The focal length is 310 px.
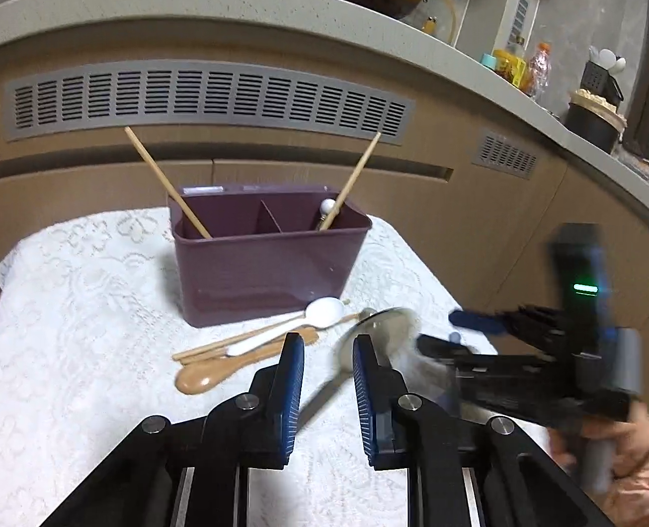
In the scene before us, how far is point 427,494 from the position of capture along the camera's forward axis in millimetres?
47

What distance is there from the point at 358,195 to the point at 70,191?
442mm

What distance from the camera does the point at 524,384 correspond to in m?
0.14

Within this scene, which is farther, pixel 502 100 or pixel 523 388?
pixel 502 100

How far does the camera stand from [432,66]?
0.36m

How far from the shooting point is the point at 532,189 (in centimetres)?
71.0

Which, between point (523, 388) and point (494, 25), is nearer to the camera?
point (523, 388)

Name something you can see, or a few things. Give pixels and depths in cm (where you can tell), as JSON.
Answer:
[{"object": "wooden spoon", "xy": [205, 375], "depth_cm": 23.6}, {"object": "lace-covered table", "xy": [74, 323]}, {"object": "smoky grey spoon", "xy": [388, 325]}, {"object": "white plastic spoon", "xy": [320, 314], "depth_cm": 33.0}, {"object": "purple utensil caddy", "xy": [270, 267], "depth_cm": 27.1}]

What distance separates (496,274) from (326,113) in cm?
76.7

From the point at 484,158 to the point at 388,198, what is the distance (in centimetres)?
24.8

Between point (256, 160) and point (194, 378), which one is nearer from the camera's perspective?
point (194, 378)

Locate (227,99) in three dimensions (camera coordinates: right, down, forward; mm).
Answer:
(-117, -197, 324)

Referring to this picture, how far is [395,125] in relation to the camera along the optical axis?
44.0 cm

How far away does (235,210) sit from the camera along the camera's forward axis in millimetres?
299

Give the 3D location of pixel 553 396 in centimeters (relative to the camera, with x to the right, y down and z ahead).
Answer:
(12.5, 7.3, 12.4)

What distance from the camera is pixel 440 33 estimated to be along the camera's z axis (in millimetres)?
805

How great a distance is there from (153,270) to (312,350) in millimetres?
199

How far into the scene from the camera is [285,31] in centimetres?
29.2
